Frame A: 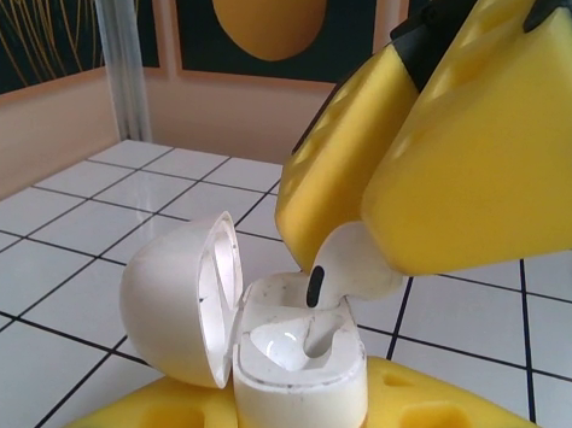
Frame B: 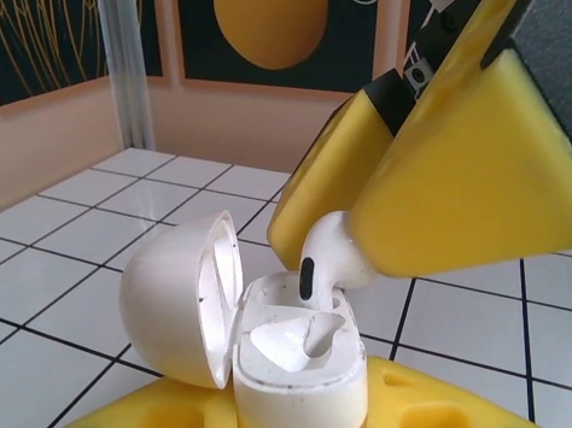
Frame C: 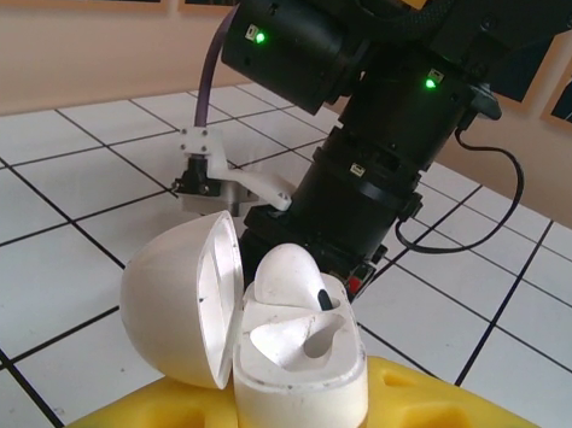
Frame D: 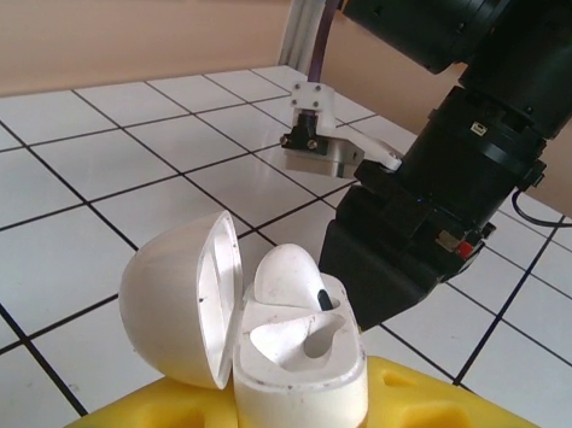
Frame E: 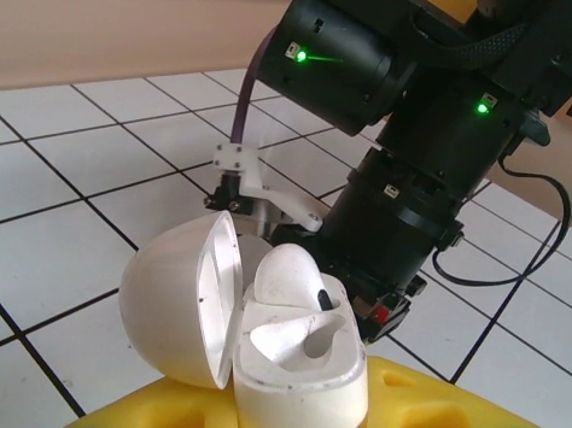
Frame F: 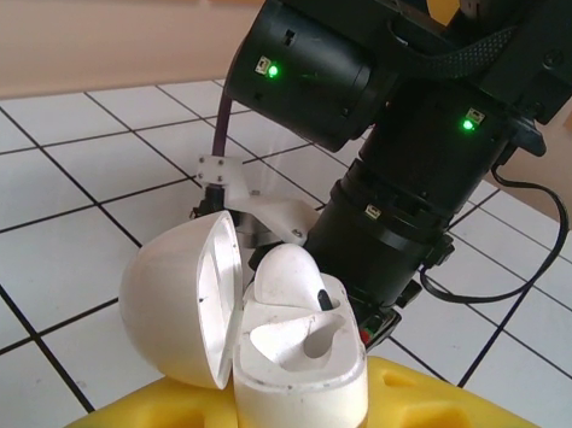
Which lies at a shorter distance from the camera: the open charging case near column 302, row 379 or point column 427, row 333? the open charging case near column 302, row 379
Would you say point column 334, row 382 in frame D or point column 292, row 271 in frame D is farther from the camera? point column 292, row 271 in frame D
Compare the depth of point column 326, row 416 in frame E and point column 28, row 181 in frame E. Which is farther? point column 28, row 181 in frame E
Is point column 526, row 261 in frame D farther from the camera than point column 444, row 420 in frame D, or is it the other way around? point column 526, row 261 in frame D
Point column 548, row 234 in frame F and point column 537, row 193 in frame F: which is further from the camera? point column 537, row 193 in frame F
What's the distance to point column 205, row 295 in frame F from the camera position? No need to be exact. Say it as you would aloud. seven centimetres
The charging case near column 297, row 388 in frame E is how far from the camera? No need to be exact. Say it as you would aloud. six centimetres
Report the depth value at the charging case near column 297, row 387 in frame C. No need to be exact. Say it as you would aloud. six centimetres
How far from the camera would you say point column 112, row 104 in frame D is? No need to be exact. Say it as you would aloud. fifty-five centimetres
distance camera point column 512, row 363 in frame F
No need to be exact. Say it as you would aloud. thirty-eight centimetres
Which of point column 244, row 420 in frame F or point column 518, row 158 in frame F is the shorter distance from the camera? point column 244, row 420 in frame F
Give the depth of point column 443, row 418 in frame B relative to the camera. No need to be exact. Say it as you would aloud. seven centimetres
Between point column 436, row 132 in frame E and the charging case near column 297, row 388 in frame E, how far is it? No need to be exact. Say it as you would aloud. eighteen centimetres
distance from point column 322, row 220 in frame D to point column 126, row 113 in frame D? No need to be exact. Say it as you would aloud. twenty-six centimetres
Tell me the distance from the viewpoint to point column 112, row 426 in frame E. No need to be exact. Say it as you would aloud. six centimetres
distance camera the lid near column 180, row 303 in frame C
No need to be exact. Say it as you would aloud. six centimetres
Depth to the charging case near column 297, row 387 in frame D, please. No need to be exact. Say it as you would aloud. six centimetres
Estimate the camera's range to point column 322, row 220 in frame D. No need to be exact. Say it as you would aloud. forty-six centimetres
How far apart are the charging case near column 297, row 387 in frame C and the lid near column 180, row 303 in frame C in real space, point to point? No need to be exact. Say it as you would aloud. two centimetres
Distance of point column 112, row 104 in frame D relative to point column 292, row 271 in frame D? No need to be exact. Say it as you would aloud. fifty-two centimetres
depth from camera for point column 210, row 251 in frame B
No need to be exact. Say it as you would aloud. eight centimetres
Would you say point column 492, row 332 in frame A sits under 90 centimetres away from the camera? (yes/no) yes
